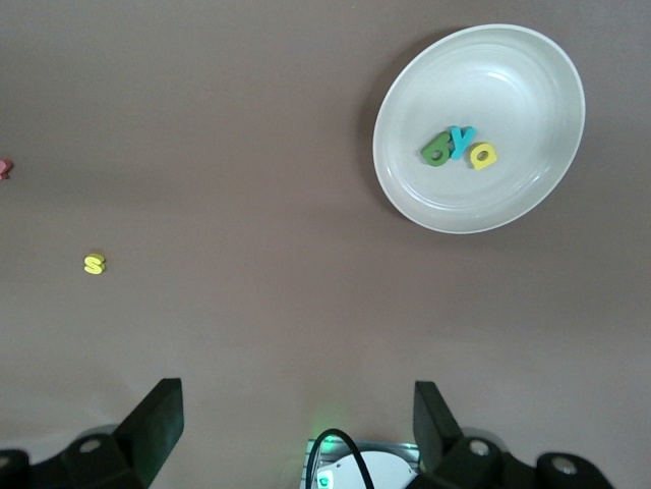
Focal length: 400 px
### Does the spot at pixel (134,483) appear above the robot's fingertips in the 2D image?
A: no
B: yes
A: no

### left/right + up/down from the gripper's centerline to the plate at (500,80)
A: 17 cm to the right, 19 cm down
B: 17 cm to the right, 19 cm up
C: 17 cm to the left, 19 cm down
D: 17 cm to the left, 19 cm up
B: 17 cm to the right, 19 cm up

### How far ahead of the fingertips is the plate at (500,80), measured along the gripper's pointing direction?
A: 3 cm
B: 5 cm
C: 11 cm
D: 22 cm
D: 22 cm

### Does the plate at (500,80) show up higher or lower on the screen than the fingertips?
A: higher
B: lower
A: higher

